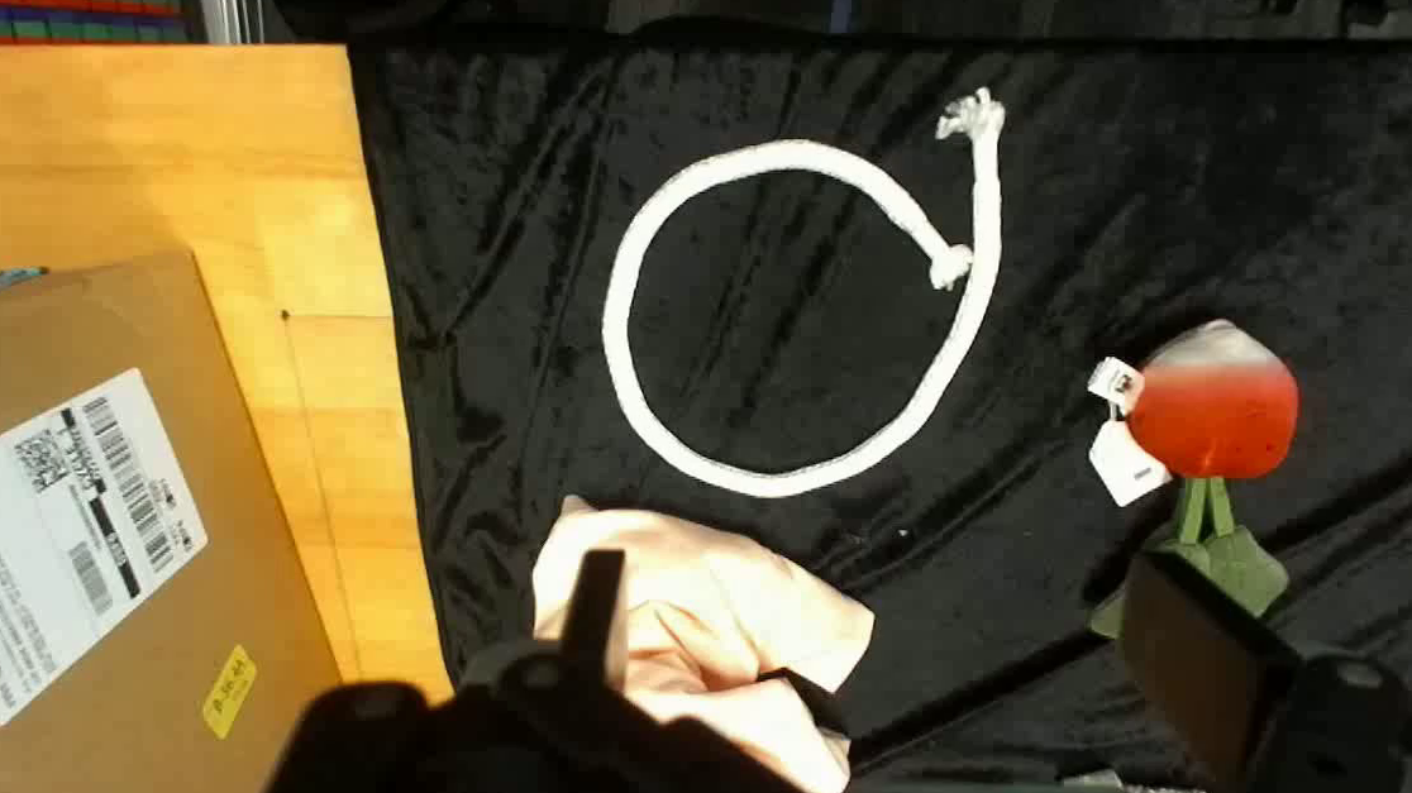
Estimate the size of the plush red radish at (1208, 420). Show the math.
True span ≈ 7.4 cm
Edge pixels: (1172, 472), (1261, 345)
Apparent span = √((1261 - 1172)² + (472 - 345)²) = 155 px
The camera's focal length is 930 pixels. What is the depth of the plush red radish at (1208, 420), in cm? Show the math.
Distance = focal length · true span / apparent span = 930 · 7.4 / 155 = 44.4 cm
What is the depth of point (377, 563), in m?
0.60
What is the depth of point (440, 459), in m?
0.57
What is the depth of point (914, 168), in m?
0.48
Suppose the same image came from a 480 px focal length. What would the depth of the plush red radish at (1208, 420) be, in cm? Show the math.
Distance = focal length · true span / apparent span = 480 · 7.4 / 155 = 22.9 cm
